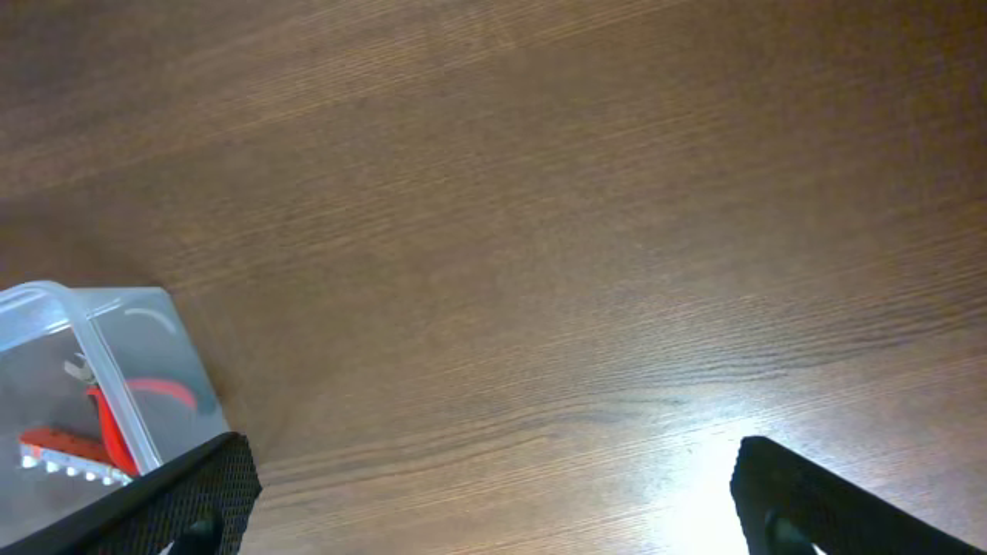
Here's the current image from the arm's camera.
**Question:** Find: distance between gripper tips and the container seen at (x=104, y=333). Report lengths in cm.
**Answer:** Measured at the fingertips, my distance to the container is 28.0 cm.

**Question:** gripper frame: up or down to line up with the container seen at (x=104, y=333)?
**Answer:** For pointing at the container seen at (x=104, y=333), the required vertical shift in gripper coordinates is down.

